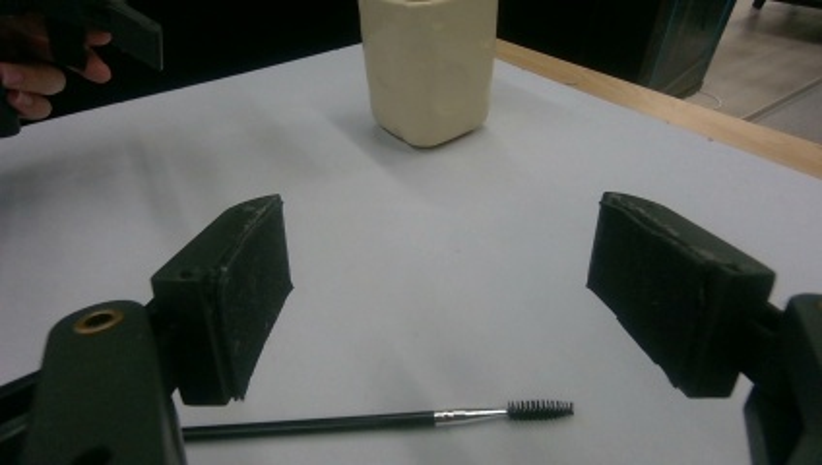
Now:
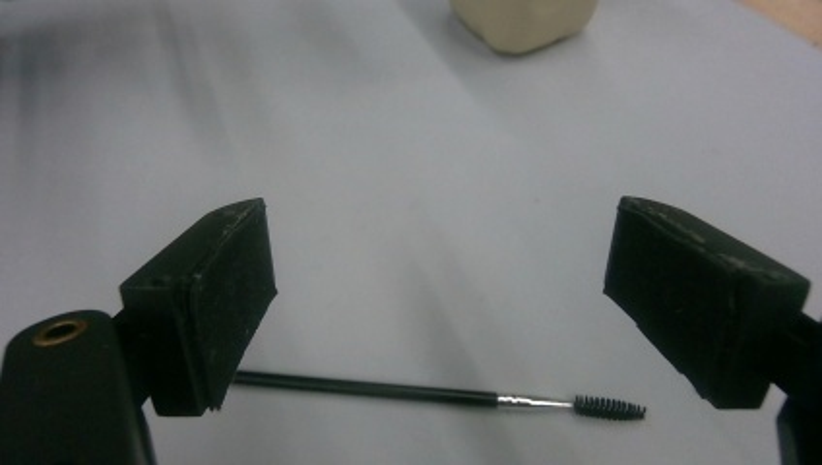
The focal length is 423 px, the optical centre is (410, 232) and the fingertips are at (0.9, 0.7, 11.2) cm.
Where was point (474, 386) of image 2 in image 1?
[418, 407]
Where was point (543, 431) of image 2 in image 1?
[483, 441]
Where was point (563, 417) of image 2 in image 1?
[499, 425]
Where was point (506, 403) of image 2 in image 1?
[443, 419]
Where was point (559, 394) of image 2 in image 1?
[493, 403]
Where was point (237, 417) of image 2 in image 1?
out of view
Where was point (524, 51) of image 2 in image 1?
[437, 143]
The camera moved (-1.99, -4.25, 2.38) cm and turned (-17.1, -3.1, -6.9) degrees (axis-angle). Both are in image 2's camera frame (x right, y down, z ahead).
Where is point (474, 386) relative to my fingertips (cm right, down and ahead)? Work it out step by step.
Same point in image 1: (418, 407)
Lens distortion: small
With the camera's turn undone = (418, 407) rotated by (17.1, 3.1, 6.9) degrees = (427, 273)
Parallax in y = 273 - 386 = -113 px
Pixels from centre = 273 - 232 = 41 px
Depth = (focal length · move down - pixels from centre · move ahead) / parallax = (423 · (-4.25) - 41 · 2.38) / (-113) = (-1797.75 - 97.58) / (-113) = -1895.33 / (-113) = 16.8 cm
Right of the camera = (x - centre x) · depth / focal length = (474 - 410) · 16.8 / 423 = 2.5 cm
Down from the camera = (y - centre y) · depth / focal length = (386 - 232) · 16.8 / 423 = 6.1 cm
From the fingertips = (right, down, depth) - fingertips = (2.5, 6.1, 16.8) - (0.9, 0.7, 11.2) = (1.6, 5.4, 5.6) cm
Between the fingers? no
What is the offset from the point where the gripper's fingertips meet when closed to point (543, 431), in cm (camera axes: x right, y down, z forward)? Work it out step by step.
Same point in image 1: (483, 441)
Lens distortion: small
With the camera's turn undone = (483, 441) rotated by (17.1, 3.1, 6.9) degrees = (482, 309)
Parallax in y = 309 - 431 = -122 px
Pixels from centre = 309 - 232 = 77 px
Depth = (focal length · move down - pixels from centre · move ahead) / parallax = (423 · (-4.25) - 77 · 2.38) / (-122) = (-1797.75 - 183.26) / (-122) = -1981.01 / (-122) = 16.2 cm
Right of the camera = (x - centre x) · depth / focal length = (543 - 410) · 16.2 / 423 = 5.1 cm
Down from the camera = (y - centre y) · depth / focal length = (431 - 232) · 16.2 / 423 = 7.6 cm
From the fingertips = (right, down, depth) - fingertips = (5.1, 7.6, 16.2) - (0.9, 0.7, 11.2) = (4.2, 6.9, 5.0) cm
Between the fingers? no
